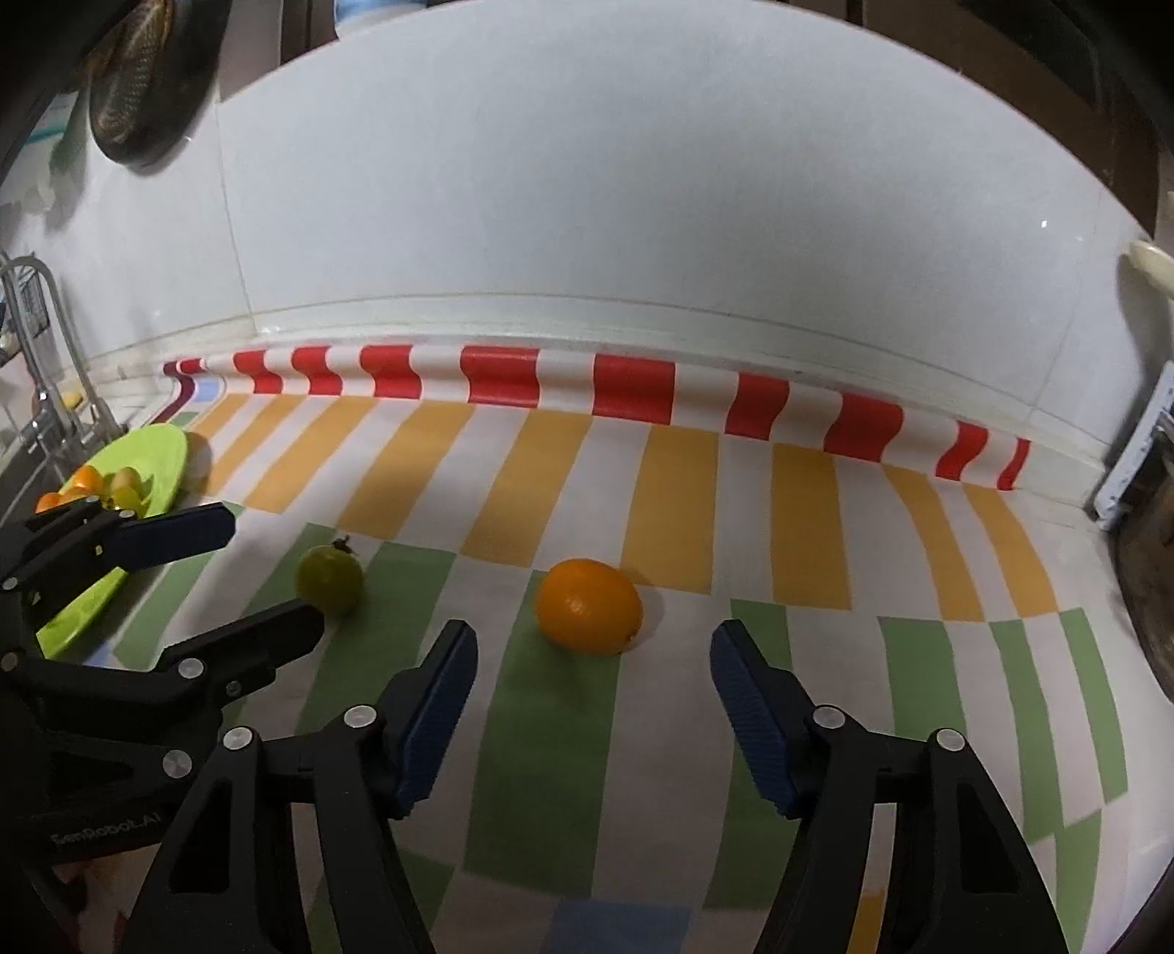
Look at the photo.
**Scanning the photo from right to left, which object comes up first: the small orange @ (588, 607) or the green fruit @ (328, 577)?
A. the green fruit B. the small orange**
B

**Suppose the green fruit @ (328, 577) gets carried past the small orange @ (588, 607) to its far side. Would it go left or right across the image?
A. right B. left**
A

